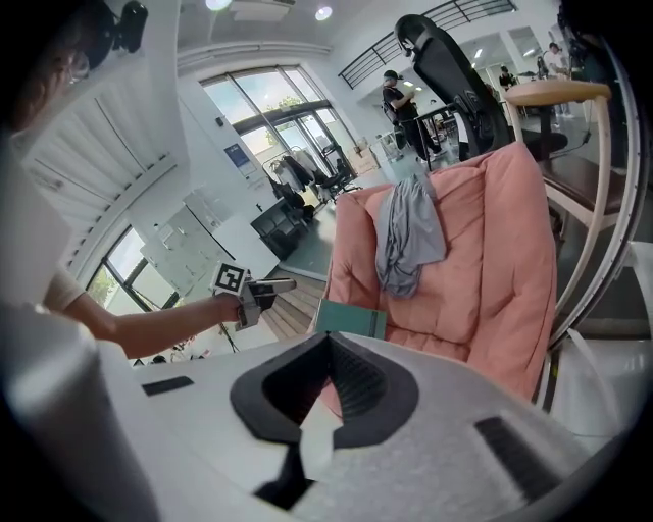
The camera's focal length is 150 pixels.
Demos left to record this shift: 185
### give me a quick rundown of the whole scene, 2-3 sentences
A pink padded chair sits in front of the camera in a bright, white-walled room, with a grey cloth draped over it and a flat teal item on the seat. An arm on the left holds a gripper with a black and white square marker on it. Behind are large windows, a rack of clothes, other chairs and a few people.

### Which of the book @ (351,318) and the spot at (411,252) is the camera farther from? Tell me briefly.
The book @ (351,318) is deeper.

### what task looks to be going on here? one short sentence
Someone seems to be using hand-held grippers to handle items on a padded chair, likely the grey cloth.

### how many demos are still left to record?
185 demos

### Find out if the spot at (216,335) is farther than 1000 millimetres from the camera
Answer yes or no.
yes

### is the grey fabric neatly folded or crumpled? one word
Crumpled

